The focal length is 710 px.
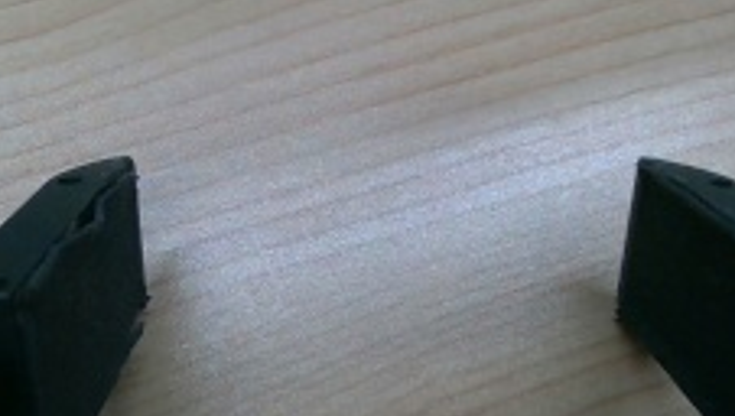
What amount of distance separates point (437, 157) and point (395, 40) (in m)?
0.025

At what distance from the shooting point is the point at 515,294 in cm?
10.9

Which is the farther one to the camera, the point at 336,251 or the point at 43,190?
the point at 336,251

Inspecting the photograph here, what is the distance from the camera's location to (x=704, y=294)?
80mm

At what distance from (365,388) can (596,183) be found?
51mm

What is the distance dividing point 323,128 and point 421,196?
2.0 centimetres

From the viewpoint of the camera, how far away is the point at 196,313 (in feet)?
0.344

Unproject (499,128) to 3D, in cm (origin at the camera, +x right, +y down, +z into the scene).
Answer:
(2.2, -1.4, 12.2)

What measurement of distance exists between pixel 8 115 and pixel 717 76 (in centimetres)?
12.5

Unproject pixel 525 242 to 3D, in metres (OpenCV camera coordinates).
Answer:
(0.024, 0.005, 0.113)

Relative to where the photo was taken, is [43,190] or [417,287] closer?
[43,190]

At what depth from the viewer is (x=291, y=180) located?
11.5 cm

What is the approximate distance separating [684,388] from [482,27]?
2.88 inches

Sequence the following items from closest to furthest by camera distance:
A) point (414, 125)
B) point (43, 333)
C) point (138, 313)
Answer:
point (43, 333), point (138, 313), point (414, 125)

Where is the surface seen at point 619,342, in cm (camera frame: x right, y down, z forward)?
(3.6, 1.9, 10.7)

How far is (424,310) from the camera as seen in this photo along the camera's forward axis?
107 mm

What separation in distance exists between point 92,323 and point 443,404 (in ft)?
0.166

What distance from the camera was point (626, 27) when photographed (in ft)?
0.438

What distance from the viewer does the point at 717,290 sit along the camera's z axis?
0.078 meters

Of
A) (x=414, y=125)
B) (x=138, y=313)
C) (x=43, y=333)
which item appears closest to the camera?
(x=43, y=333)

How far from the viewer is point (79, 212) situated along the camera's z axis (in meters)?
0.074

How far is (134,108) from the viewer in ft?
0.390

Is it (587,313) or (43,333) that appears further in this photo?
(587,313)
